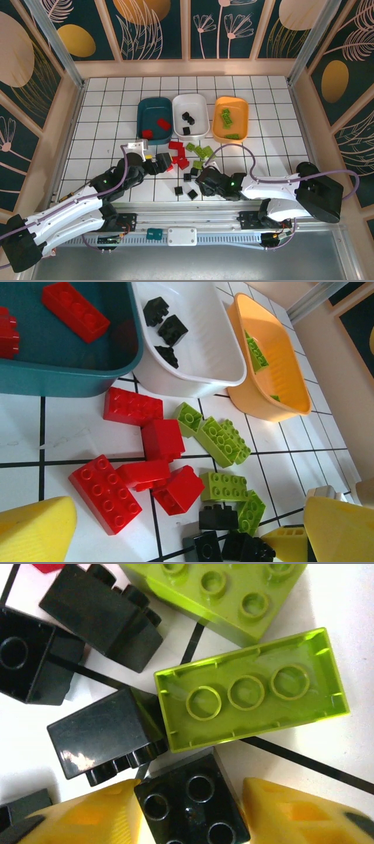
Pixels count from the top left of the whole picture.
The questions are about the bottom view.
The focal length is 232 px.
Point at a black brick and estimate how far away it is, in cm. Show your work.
Location: (195, 809)
Opposite edges: (150, 828), (232, 793)
Span in pixels = √((232 - 150)² + (828 - 793)²) = 89 px
True span ≈ 3.0 cm
Distance from the camera = focal length × true span / span in pixels = 232 × 3.0 / 89 = 7.8 cm
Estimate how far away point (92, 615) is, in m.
0.07
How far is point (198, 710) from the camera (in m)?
0.09
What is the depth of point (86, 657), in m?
0.11
